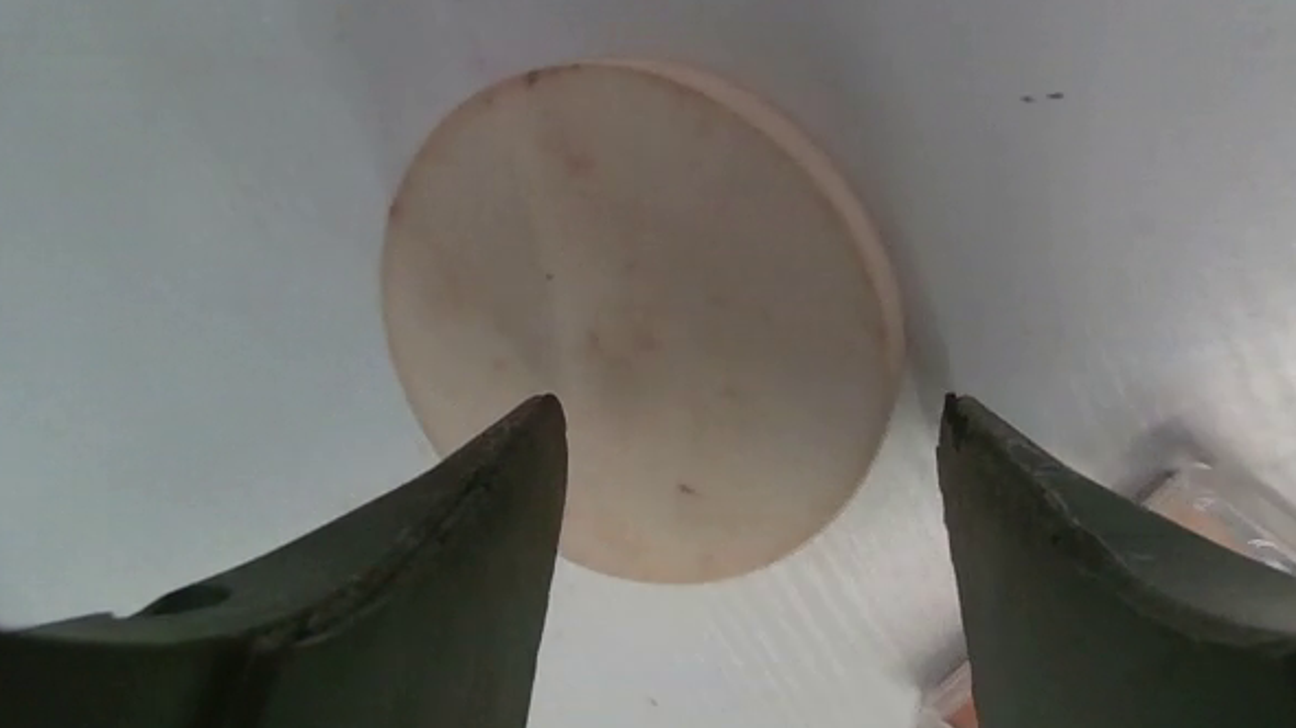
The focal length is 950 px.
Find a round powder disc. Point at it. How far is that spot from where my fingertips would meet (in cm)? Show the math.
Where the fingertips would meet: at (751, 418), depth ≈ 14.9 cm
Round powder disc: at (637, 268), depth ≈ 14.8 cm
Forward = object depth - fingertip depth = 14.8 - 14.9 = -0.1 cm
Right of the fingertips ≈ -1.8 cm
Down from the fingertips ≈ -2.4 cm
Total distance = sqrt(forward^2 + right^2 + down^2) = sqrt((-0.1)^2 + (-1.8)^2 + (-2.4)^2) = 3.0 cm
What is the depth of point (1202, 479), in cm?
14.5
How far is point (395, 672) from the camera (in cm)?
8.0
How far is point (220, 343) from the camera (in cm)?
19.9
